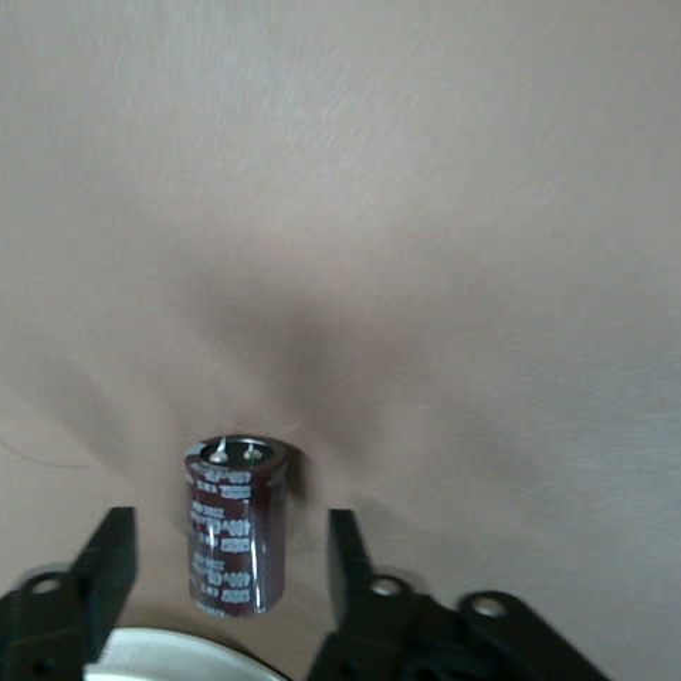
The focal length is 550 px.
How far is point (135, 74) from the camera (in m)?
0.159
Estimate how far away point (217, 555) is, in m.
0.154
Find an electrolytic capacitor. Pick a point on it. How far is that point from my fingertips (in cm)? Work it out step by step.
Where the fingertips would meet: at (229, 554), depth ≈ 16.4 cm
Electrolytic capacitor: at (234, 527), depth ≈ 15.2 cm
Ahead = object depth - fingertip depth = 15.2 - 16.4 = -1.2 cm
Right of the fingertips ≈ 0.2 cm
Down from the fingertips ≈ -1.2 cm
Total distance = √(ahead² + right² + down²) = √((-1.2)² + 0.2² + (-1.2)²) = 1.7 cm
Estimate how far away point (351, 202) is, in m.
0.154
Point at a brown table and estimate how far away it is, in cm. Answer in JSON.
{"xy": [402, 214], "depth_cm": 15.2}
